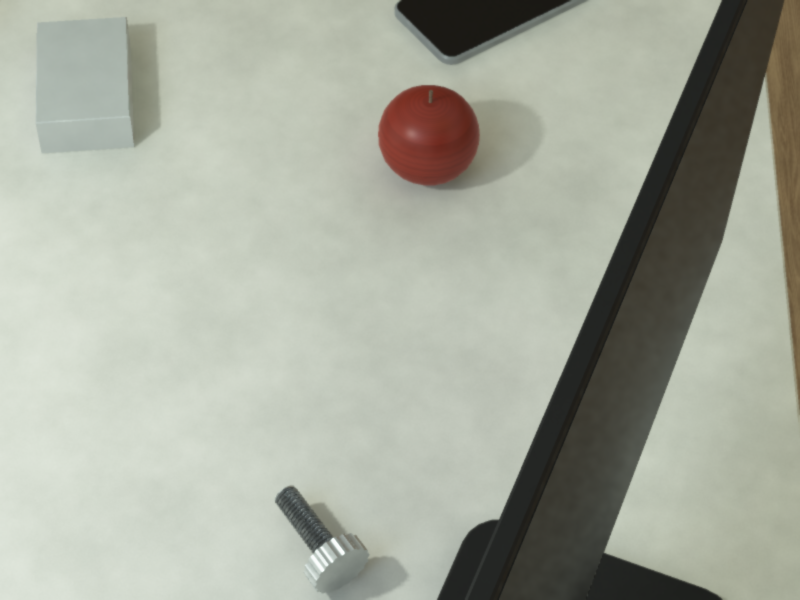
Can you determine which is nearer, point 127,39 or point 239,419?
point 239,419

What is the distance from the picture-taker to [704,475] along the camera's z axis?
1110 mm

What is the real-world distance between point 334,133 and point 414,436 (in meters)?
0.270

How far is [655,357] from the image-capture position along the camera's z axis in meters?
0.847

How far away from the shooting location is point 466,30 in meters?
1.344

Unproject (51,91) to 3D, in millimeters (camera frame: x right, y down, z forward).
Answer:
(-248, -148, 1260)

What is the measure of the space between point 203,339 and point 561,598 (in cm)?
46.0

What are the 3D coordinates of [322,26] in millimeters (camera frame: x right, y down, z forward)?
(-59, -209, 1355)

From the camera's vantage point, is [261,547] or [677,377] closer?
[261,547]

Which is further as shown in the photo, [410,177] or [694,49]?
[694,49]

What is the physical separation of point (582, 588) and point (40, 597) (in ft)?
1.154

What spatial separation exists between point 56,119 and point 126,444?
0.262 metres

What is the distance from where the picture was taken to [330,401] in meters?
1.138

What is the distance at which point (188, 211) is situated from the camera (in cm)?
123.5

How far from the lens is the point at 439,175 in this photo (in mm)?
1223

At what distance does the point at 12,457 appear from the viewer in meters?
1.106

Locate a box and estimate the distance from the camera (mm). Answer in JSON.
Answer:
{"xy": [84, 85], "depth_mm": 1264}

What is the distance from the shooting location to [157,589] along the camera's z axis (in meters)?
1.051
